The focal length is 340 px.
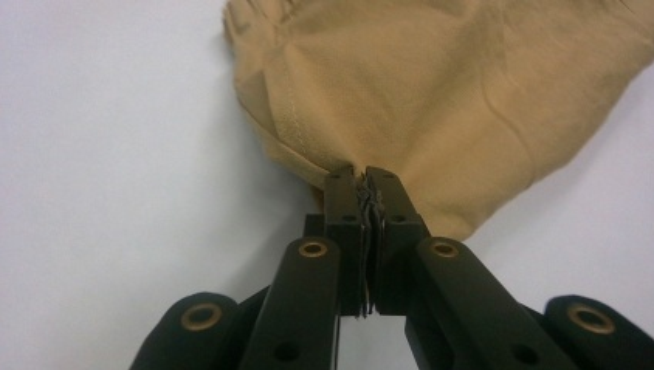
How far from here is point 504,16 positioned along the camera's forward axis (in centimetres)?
17.4

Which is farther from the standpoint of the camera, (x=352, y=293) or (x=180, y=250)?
(x=180, y=250)

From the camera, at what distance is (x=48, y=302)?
5.12 inches

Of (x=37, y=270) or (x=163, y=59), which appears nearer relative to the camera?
(x=37, y=270)

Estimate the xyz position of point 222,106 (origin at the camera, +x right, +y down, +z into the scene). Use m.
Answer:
(-0.055, -0.042, 0.177)

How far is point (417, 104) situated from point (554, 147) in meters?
0.063

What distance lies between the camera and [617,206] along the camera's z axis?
155 millimetres

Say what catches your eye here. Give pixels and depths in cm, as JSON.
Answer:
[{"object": "cloth", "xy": [433, 85], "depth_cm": 15.3}]

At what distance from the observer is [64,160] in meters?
0.160

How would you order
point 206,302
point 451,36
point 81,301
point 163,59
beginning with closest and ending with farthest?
1. point 206,302
2. point 81,301
3. point 451,36
4. point 163,59

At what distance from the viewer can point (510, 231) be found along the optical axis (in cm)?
14.8

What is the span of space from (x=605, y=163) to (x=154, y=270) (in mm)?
216

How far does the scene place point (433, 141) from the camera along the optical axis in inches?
5.74

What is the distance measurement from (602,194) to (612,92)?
0.175ft

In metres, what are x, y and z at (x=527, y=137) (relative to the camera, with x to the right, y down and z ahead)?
(0.087, -0.021, 0.145)

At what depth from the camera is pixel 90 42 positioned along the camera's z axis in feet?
0.649

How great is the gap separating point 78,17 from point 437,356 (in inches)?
10.44

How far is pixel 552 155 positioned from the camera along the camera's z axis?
5.81 inches
